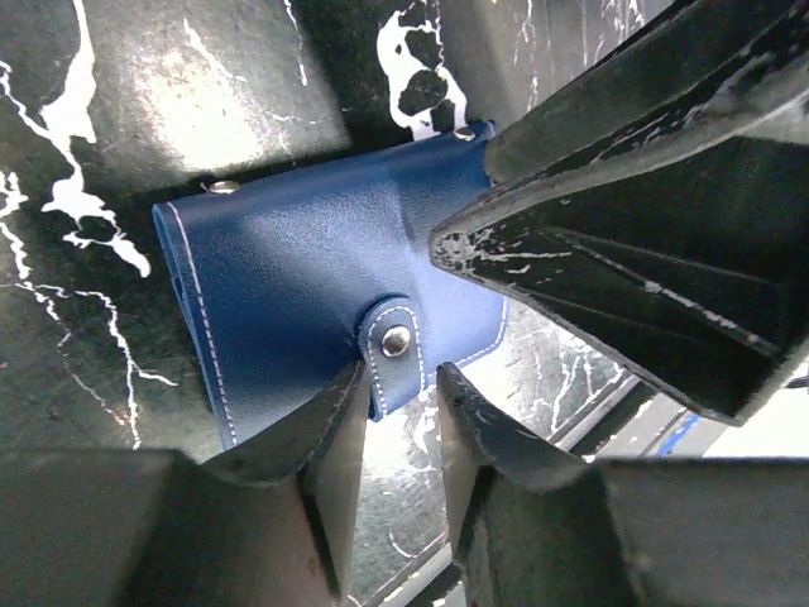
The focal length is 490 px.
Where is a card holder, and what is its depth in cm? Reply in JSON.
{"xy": [290, 280], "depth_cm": 12.2}
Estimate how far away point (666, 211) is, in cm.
8.8
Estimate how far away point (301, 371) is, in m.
0.133
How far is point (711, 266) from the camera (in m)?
0.091
